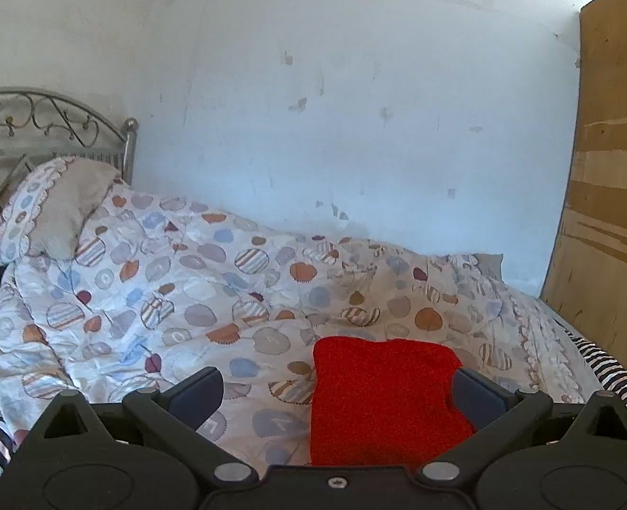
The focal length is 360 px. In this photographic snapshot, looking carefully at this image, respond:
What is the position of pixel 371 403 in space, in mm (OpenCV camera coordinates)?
(65, 168, 375)

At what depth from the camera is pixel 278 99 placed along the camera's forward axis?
1.570 metres

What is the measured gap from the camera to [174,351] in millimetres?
518

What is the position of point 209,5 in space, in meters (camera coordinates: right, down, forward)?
(-0.579, -1.343, 1.506)

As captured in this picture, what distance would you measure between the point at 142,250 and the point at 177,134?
3.820 feet

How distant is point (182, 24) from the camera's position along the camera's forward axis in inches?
60.81

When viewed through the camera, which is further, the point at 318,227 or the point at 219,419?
the point at 318,227

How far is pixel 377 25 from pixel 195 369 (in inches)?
64.36

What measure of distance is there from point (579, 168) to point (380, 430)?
164.6 cm

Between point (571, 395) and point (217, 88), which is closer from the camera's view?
point (571, 395)

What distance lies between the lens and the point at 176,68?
160.5 cm

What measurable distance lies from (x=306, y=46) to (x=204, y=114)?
598 mm

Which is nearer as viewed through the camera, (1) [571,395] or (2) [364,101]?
(1) [571,395]

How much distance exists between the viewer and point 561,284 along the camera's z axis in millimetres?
1359

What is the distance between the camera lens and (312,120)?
1570 mm

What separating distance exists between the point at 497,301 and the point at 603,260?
701mm

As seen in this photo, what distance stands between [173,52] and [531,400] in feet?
6.763

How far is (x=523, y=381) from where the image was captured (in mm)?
572

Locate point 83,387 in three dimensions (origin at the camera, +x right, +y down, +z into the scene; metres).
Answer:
(-0.362, 0.193, 0.440)

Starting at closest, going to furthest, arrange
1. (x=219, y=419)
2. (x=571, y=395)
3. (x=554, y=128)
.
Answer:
(x=219, y=419) → (x=571, y=395) → (x=554, y=128)

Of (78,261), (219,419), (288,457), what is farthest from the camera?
(78,261)

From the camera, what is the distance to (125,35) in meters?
1.394

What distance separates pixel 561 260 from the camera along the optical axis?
139.5 centimetres
